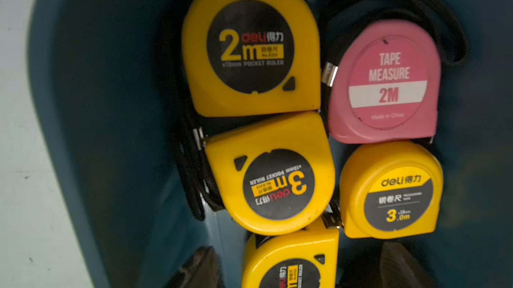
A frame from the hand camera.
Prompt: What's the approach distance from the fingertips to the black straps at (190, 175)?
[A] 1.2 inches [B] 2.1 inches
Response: A

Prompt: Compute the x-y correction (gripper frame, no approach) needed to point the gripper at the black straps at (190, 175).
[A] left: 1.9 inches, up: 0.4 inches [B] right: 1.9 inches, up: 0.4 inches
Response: A

